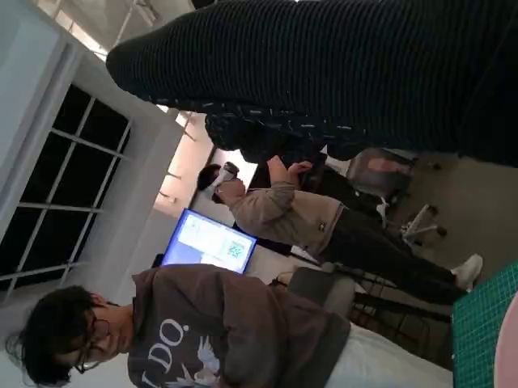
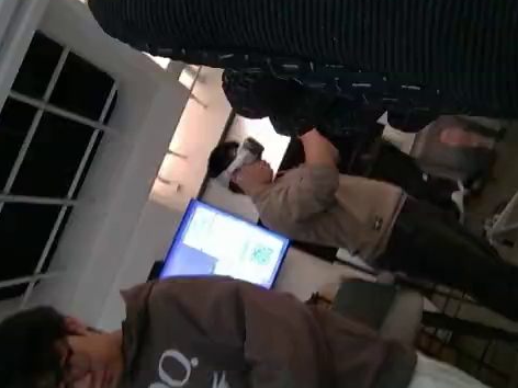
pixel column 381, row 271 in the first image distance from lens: 56.0in
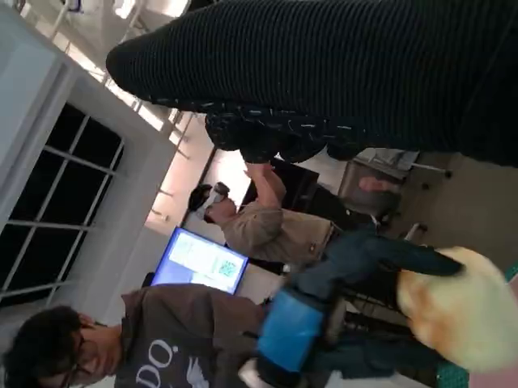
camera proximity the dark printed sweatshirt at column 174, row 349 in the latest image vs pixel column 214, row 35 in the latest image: Pixel column 214, row 35 in the latest image
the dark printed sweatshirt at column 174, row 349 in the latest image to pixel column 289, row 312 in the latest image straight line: 23.6in
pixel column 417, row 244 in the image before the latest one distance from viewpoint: 52.1in
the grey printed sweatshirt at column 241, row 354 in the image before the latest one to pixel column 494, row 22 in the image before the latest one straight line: 31.3in
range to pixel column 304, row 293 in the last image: 9.1in
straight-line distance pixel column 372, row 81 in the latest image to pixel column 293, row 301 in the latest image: 6.6in
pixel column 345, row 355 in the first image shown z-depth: 29.3in
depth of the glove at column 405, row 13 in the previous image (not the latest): 2.4in
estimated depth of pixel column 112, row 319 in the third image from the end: 29.7in
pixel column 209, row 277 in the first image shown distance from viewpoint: 31.1in
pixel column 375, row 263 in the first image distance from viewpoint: 55.3in
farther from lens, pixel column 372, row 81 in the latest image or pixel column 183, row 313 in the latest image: Pixel column 183, row 313 in the latest image
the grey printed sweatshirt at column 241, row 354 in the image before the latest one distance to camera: 31.1in
